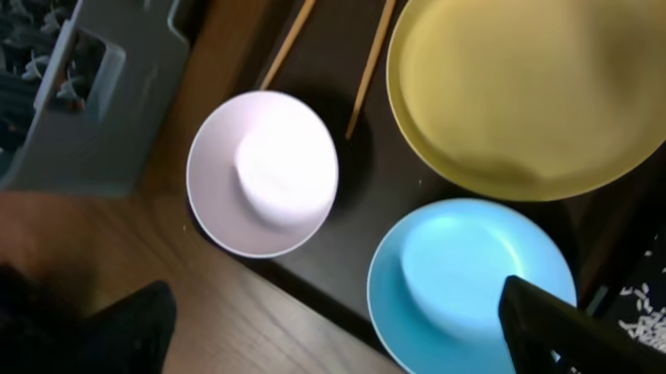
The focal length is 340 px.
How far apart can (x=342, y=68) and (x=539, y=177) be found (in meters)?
0.169

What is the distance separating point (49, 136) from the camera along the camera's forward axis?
24.5 cm

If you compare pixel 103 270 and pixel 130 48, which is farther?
pixel 103 270

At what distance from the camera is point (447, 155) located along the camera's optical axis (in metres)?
0.251

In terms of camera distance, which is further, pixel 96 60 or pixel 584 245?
pixel 96 60

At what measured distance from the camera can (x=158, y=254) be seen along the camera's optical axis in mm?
324

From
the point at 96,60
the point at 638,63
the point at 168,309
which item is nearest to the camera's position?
the point at 168,309

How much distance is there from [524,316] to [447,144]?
18.5cm

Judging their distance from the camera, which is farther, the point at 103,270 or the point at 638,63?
the point at 103,270

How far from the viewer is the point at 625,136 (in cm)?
21.8

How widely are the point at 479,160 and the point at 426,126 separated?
1.82 inches

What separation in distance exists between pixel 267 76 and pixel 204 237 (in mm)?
157

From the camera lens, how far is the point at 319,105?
28.3 cm

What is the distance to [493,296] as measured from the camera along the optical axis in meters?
0.239

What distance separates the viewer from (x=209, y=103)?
31.3 cm

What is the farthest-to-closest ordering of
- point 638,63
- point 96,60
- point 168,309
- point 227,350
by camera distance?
point 96,60
point 227,350
point 638,63
point 168,309

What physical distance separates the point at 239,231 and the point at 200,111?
12.6 centimetres

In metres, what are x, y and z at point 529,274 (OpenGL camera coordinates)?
(0.134, -0.060, -0.225)

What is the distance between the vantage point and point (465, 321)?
24.3 cm

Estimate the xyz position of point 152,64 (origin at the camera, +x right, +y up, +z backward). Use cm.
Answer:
(-15.5, 10.6, -29.4)

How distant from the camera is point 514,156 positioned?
240mm

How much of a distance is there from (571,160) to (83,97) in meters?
0.430

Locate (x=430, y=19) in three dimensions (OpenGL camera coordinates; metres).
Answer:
(0.076, 0.127, -0.255)
